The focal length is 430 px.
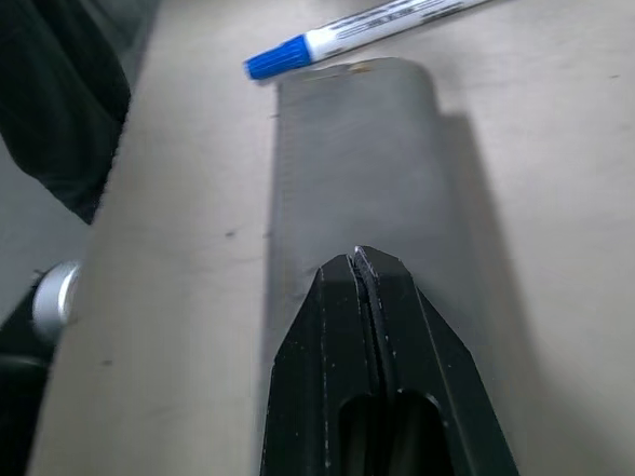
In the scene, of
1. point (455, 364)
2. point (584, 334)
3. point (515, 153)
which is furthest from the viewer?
point (515, 153)

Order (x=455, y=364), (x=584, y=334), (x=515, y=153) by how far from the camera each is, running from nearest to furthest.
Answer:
(x=455, y=364) → (x=584, y=334) → (x=515, y=153)

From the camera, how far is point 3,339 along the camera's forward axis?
32.2cm

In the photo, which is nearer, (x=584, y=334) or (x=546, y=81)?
(x=584, y=334)

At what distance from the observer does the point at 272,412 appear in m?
0.057

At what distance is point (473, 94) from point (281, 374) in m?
0.136

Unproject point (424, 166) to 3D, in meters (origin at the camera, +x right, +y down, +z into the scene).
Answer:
(0.031, -0.020, 0.122)

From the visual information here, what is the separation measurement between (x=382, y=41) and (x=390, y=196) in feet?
0.371

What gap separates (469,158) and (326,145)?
5.2 cm

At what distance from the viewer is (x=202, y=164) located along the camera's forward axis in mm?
194

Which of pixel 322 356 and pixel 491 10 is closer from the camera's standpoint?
pixel 322 356

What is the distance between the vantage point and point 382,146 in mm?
124

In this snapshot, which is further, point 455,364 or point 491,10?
point 491,10

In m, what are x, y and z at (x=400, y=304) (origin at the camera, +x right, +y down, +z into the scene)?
(0.013, 0.011, 0.069)

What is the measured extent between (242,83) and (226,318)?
0.415ft

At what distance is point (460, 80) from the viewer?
16.3 centimetres

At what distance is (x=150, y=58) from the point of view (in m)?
0.251

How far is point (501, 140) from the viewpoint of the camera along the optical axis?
0.473 ft

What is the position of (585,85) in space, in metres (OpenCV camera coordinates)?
(0.092, -0.052, 0.146)

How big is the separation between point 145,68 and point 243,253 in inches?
6.09

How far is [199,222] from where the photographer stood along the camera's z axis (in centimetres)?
17.6

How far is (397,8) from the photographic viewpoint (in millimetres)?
188
